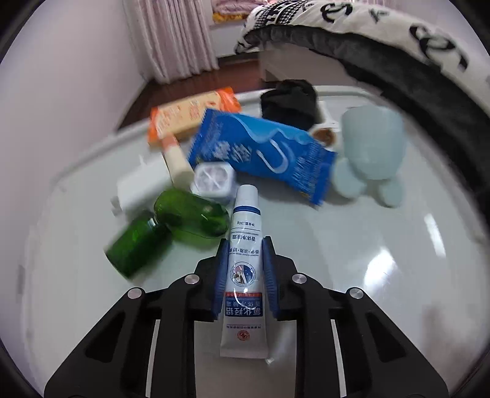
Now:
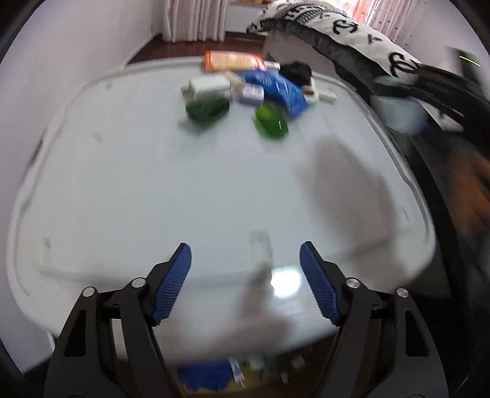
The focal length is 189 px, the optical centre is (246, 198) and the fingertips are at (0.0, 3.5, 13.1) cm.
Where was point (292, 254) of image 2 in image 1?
out of view
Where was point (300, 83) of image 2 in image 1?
[304, 123]
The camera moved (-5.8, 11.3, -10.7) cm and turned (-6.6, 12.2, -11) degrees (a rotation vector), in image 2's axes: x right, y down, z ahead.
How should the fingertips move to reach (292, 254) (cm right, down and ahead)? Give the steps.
Match in image 1: out of view, so can't triangulate
Estimated depth ≈ 15.3 cm
Right of the camera ≈ 3.9 cm
Down from the camera ≈ 4.8 cm
From the fingertips = (right, down, depth) - fingertips = (3.9, 4.8, 15.3) - (0.0, 3.5, 13.1) = (3.9, 1.3, 2.2) cm
Between the fingers? no
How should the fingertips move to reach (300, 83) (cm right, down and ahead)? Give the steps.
Match in image 1: (304, 123)
Lens distortion: too large to triangulate
Estimated depth ≈ 24.2 cm
Right of the camera ≈ 8.3 cm
Down from the camera ≈ -17.6 cm
From the fingertips = (right, down, depth) - fingertips = (8.3, -17.6, 24.2) - (0.0, 3.5, 13.1) = (8.3, -21.1, 11.1) cm
Between the fingers? no
